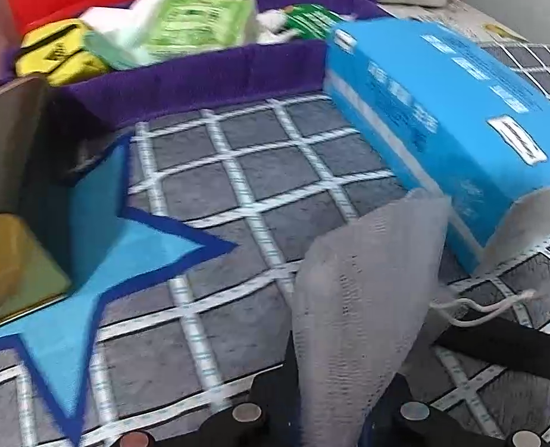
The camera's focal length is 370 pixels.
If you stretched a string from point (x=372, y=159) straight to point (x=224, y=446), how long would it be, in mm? Approx. 168 mm.
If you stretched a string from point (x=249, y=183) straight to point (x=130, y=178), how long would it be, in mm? Approx. 68 mm.
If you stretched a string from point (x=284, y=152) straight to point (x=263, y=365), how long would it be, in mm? Approx. 118 mm.
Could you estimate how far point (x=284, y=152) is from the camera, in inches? Approx. 7.9 in.
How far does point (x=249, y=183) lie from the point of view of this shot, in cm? Approx. 18.5 cm.
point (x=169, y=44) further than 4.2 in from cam Yes.
